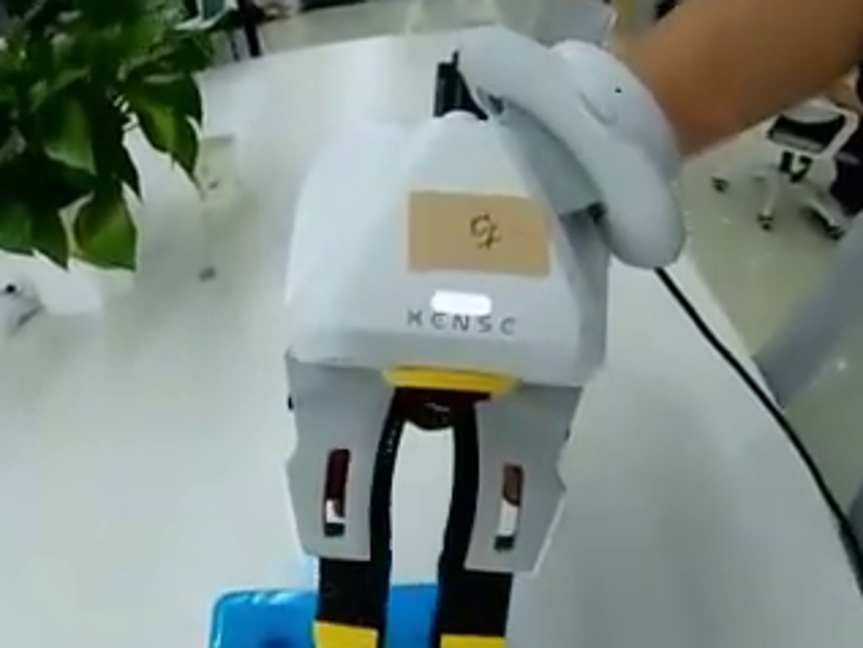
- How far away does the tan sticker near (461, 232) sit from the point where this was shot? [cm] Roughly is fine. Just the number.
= 10
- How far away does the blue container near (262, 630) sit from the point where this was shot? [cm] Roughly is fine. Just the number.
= 28
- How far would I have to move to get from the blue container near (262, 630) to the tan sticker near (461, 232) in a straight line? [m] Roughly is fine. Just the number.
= 0.25
